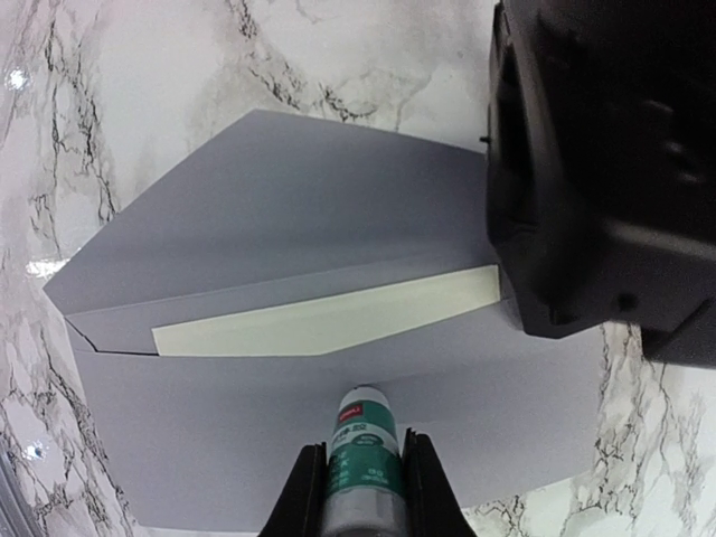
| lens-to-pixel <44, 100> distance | 12.8 cm |
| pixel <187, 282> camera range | 13.3 cm |
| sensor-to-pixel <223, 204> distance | 13.0 cm |
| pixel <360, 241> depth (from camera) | 13.0 cm |
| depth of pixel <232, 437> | 13.8 cm |
